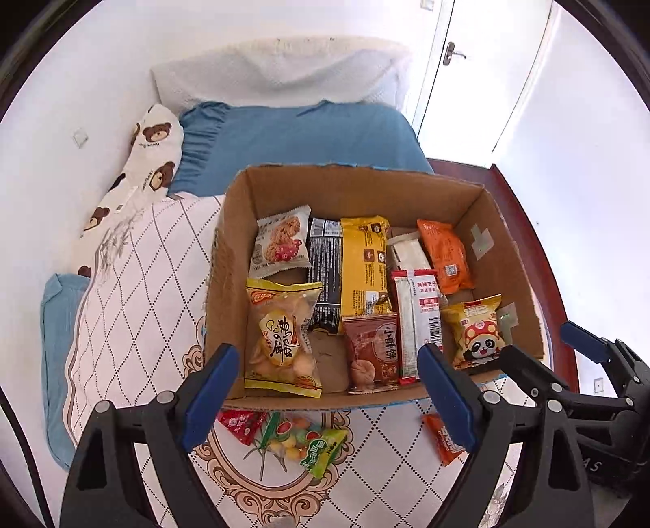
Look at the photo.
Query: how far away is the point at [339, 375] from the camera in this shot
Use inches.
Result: It's roughly 10.2 in from the lens.
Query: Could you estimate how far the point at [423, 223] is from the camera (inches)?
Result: 12.8 in, roughly.
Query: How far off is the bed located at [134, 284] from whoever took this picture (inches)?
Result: Estimated at 12.1 in.
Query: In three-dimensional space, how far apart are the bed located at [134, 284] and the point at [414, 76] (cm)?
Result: The distance is about 173.3 cm.
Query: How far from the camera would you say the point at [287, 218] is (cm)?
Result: That's 29.0 cm.
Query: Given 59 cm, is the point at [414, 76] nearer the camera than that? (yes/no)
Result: No
